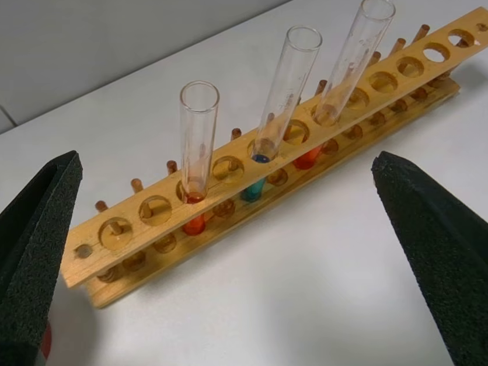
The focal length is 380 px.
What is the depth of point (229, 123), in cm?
39.7
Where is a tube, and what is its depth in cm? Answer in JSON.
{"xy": [198, 95], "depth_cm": 17.7}
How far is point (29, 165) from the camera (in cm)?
38.4
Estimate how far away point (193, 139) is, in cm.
19.5
